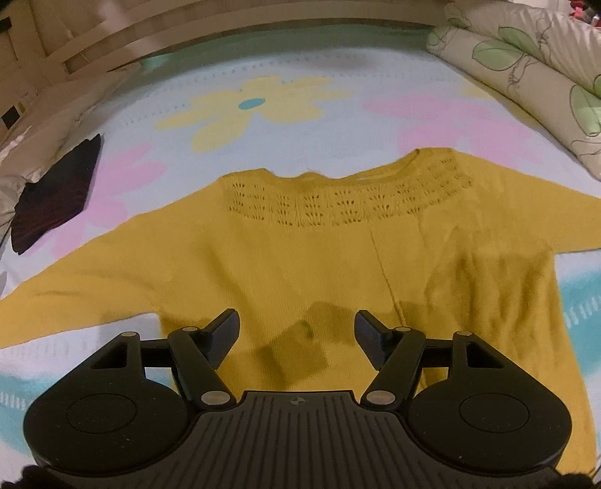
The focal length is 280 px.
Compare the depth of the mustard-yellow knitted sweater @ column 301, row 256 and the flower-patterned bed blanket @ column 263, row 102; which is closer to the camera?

mustard-yellow knitted sweater

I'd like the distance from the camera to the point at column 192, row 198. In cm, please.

30

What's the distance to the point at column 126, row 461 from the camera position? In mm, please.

35

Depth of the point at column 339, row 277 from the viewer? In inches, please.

9

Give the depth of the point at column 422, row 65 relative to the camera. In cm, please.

52

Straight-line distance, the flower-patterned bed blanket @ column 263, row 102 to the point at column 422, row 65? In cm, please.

41

